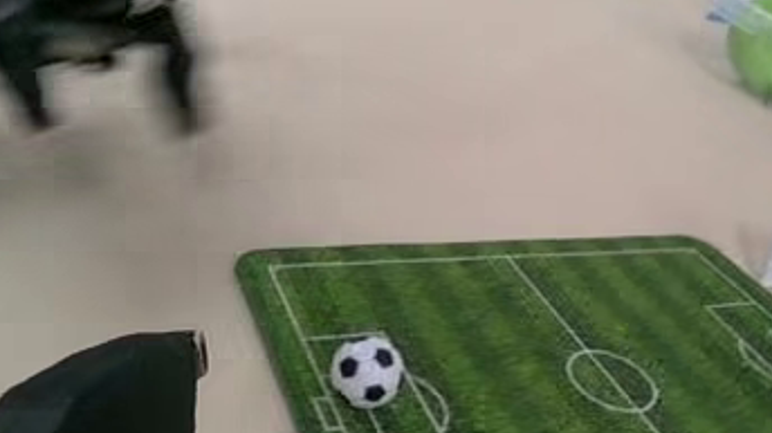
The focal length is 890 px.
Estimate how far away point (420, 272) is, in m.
0.356
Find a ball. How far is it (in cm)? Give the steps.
Location: (366, 366)
Endpoints: (330, 382), (403, 366)
Size in the image = sqrt((403 - 330)**2 + (382 - 366)**2) = 75 px
Physical size ~ 2.3 cm
Depth = focal length * physical size / size in the image = 890 * 2.3 / 75 = 27.3 cm
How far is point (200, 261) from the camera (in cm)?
33.7
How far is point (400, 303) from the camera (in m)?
0.333
